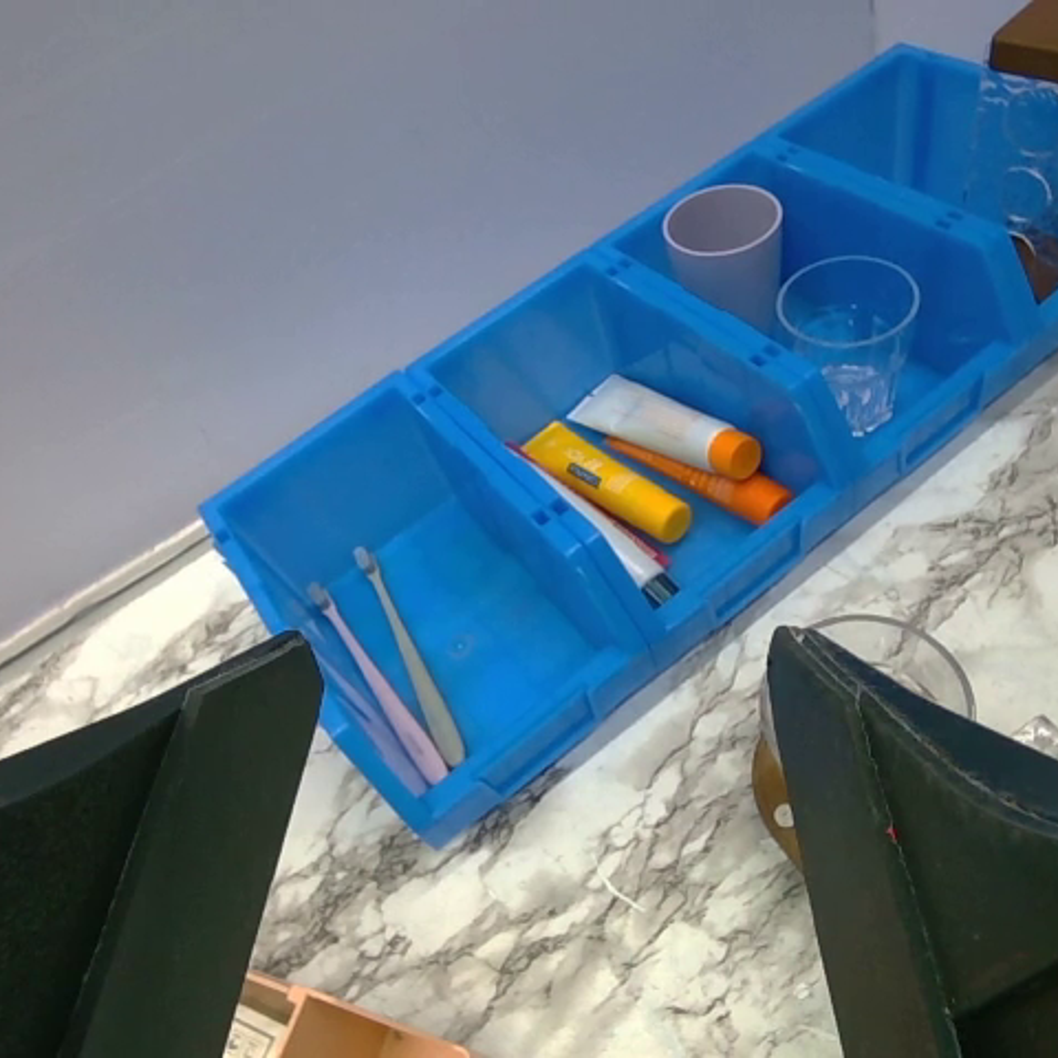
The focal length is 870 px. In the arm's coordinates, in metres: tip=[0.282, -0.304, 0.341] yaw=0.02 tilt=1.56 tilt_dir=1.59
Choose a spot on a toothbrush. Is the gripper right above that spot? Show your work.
Toothbrush: pixel (430, 699)
Spot straight below the gripper: (726, 1017)
Error right in the image ~ -0.157 m
Error up in the image ~ 0.176 m
Image right, in the arm's axes = (cos(yaw), sin(yaw)) = (cos(0.02), sin(0.02)) = (1.000, 0.020)
Image up, in the arm's axes = (-sin(yaw), cos(yaw)) = (-0.020, 1.000)
Move = error right * image right + error up * image up = -0.157 * (1.000, 0.020) + 0.176 * (-0.020, 1.000) = (-0.161, 0.173) m
Goal = tip + move = (0.282, -0.304) + (-0.161, 0.173) = (0.121, -0.131) m
Length of the move = sqrt((-0.161)**2 + 0.173**2) = 0.236 m
Lined up (within 0.02 m)? 0.236 >= 0.02, so no
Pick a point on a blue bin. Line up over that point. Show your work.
Blue bin: pixel (538, 638)
Spot straight below the gripper: (726, 1017)
Error right in the image ~ -0.091 m
Error up in the image ~ 0.213 m
Image right, in the arm's axes = (cos(yaw), sin(yaw)) = (cos(0.02), sin(0.02)) = (1.000, 0.020)
Image up, in the arm's axes = (-sin(yaw), cos(yaw)) = (-0.020, 1.000)
Move = error right * image right + error up * image up = -0.091 * (1.000, 0.020) + 0.213 * (-0.020, 1.000) = (-0.095, 0.211) m
Goal = tip + move = (0.282, -0.304) + (-0.095, 0.211) = (0.187, -0.093) m
Length of the move = sqrt((-0.095)**2 + 0.211**2) = 0.231 m
Lined up already (within 0.02 m)? 0.231 >= 0.02, so no
